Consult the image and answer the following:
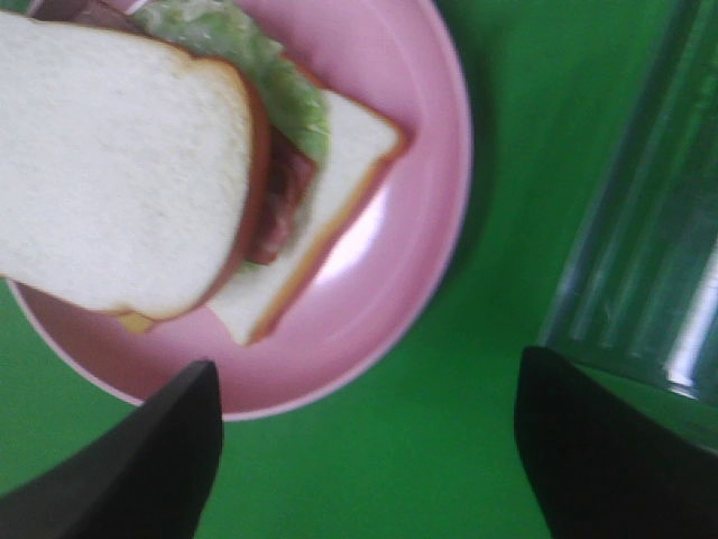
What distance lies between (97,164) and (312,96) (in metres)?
0.086

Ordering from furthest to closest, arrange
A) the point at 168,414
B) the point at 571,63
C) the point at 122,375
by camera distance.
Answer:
the point at 122,375
the point at 571,63
the point at 168,414

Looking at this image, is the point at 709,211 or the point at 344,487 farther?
the point at 344,487

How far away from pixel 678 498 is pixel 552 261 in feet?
0.540

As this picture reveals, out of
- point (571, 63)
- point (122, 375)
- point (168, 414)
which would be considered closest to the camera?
point (168, 414)

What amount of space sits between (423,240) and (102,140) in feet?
0.420

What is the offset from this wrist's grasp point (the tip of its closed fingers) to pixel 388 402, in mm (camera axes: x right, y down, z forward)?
(13, 36, 125)

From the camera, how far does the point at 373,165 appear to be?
0.212m

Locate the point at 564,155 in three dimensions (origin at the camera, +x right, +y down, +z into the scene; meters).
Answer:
(0.081, -0.037, 0.221)

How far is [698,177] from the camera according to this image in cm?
21.1

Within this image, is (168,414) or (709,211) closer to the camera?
(168,414)

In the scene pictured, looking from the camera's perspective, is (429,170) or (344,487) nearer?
(429,170)

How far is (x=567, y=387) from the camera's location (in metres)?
0.099

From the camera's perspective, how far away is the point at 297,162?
20.9 centimetres

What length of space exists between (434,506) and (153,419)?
186 mm

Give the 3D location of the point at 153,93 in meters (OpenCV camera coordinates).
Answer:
(-0.076, -0.057, 0.208)

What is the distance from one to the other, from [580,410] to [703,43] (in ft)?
0.590

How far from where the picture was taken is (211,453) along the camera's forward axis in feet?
0.369

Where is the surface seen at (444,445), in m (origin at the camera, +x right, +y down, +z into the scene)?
(0.037, 0.084, 0.240)

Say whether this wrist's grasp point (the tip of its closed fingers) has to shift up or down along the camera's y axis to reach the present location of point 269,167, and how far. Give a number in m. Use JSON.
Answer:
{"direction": "up", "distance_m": 0.062}

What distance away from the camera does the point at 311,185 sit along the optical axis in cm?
21.3

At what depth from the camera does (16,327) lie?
0.947ft

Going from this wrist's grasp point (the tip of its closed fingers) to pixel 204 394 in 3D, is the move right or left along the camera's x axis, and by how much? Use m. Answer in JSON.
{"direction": "left", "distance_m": 0.030}

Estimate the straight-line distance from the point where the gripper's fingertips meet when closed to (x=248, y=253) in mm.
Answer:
112

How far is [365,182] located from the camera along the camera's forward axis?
0.215 metres

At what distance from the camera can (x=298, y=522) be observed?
25.8cm
